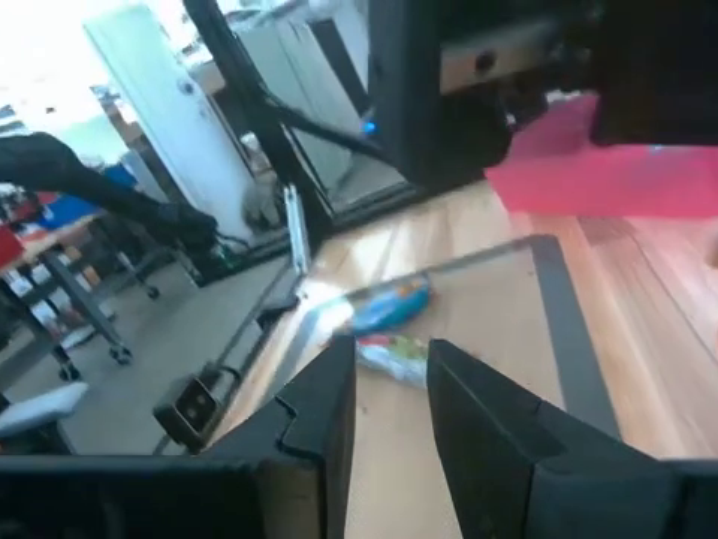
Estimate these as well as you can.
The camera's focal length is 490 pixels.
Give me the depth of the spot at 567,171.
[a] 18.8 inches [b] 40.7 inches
a

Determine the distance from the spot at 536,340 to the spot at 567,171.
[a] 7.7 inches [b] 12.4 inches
a

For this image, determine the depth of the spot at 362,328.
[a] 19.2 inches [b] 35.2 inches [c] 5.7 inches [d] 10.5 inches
a

